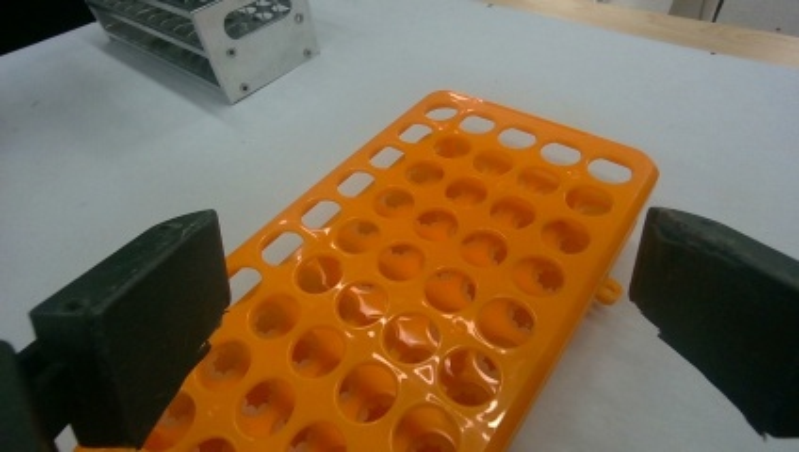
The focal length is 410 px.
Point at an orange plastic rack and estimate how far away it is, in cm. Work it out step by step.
Location: (430, 264)
Edges: (250, 237), (550, 370)
Size in the image = sqrt((550 - 250)^2 + (370 - 237)^2) = 328 px
Physical size ≈ 12.4 cm
Depth = focal length * physical size / size in the image = 410 * 12.4 / 328 = 15.5 cm
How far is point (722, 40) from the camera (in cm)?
36.4
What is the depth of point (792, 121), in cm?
25.6
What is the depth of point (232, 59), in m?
0.320
